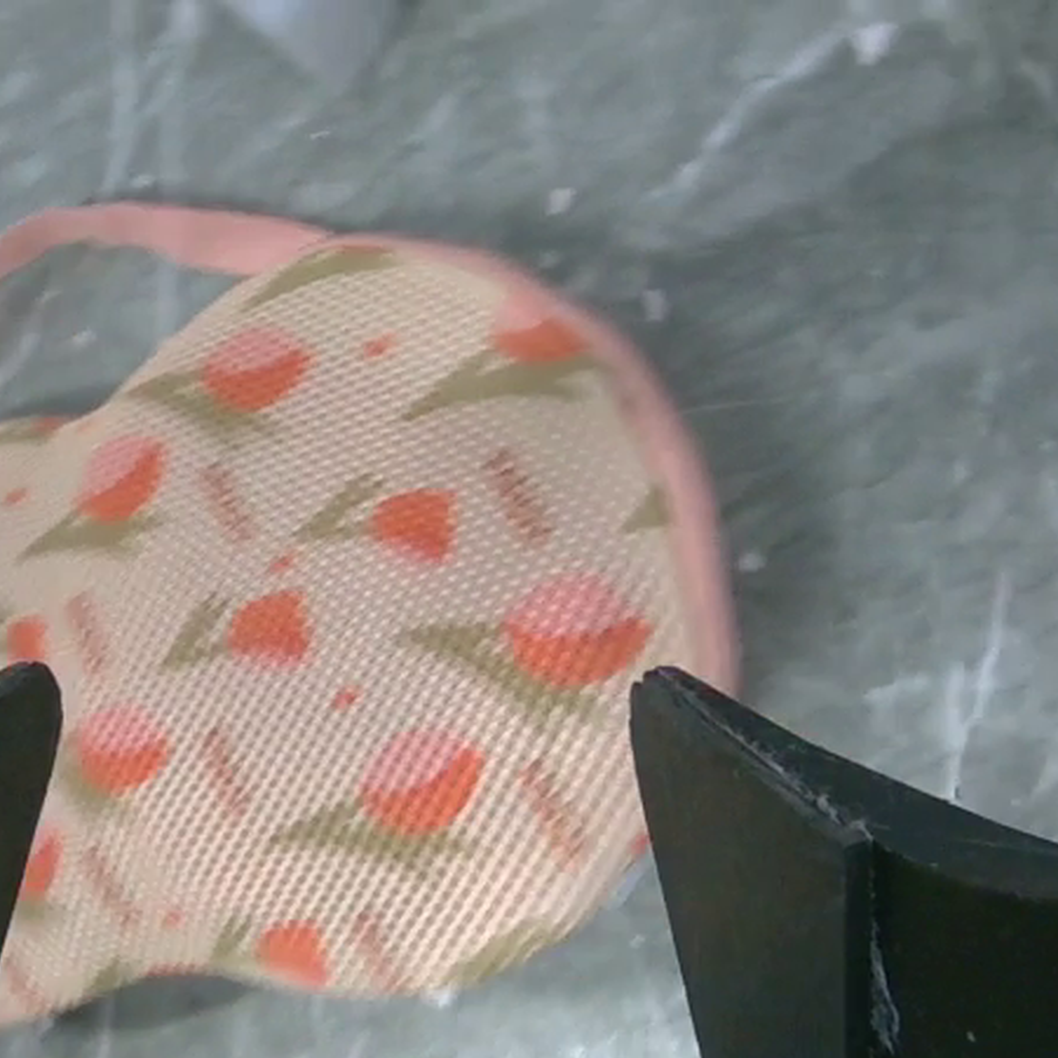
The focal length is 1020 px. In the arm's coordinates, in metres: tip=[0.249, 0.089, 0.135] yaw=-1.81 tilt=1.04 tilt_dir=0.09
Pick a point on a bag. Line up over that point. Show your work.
Bag: pixel (346, 564)
Spot straight below the gripper: (521, 674)
Offset right in the picture ≈ -0.041 m
Offset up in the picture ≈ 0.025 m
Picture right, in the arm's axes = (cos(yaw), sin(yaw)) = (cos(-1.81), sin(-1.81)) = (-0.237, -0.972)
Picture up, in the arm's axes = (-sin(yaw), cos(yaw)) = (0.972, -0.237)
Move = offset right · picture right + offset up · picture up = -0.041 · (-0.237, -0.972) + 0.025 · (0.972, -0.237) = (0.034, 0.034) m
Target = tip + move = (0.249, 0.089) + (0.034, 0.034) = (0.283, 0.123) m
Length of the move = √(0.034² + 0.034²) = 0.048 m
Lined up before the move (within 0.02 m)? 0.048 ≥ 0.02, so no
